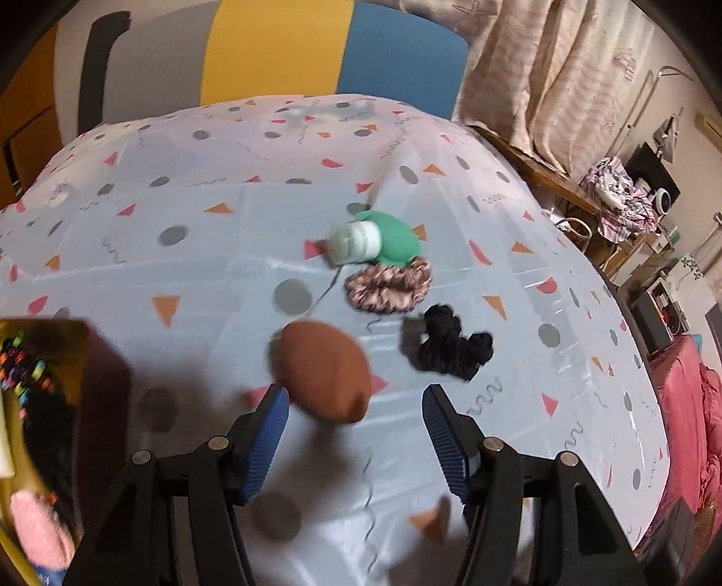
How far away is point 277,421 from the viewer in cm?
10.3

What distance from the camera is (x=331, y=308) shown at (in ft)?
0.707

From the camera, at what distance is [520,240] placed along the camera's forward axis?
337mm

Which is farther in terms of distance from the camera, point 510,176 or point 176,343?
point 510,176

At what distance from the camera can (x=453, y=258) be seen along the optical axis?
28.1 cm

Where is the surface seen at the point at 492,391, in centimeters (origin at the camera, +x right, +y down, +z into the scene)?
(11.6, 6.5, 20.8)

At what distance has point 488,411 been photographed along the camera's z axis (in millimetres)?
196

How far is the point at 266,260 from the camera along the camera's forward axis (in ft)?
0.731

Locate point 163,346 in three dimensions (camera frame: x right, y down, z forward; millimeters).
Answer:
(-133, 22, 159)

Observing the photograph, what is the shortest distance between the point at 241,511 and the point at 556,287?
1.313 feet

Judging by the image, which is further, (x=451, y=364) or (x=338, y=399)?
(x=451, y=364)

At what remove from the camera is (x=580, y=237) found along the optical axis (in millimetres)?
768

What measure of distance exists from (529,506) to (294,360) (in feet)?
0.720

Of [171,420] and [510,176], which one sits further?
[510,176]

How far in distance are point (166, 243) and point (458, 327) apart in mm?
264

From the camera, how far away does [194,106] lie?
508 mm

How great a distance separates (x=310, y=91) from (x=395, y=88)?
23.9cm

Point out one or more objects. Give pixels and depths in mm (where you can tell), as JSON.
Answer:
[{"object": "dark brown box", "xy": [104, 370]}, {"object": "patterned tablecloth", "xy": [181, 270], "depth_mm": 195}, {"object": "white cap", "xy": [374, 239], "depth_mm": 228}, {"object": "pink scrunchie", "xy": [388, 283], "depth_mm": 218}, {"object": "black scrunchie", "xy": [451, 345], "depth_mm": 182}]
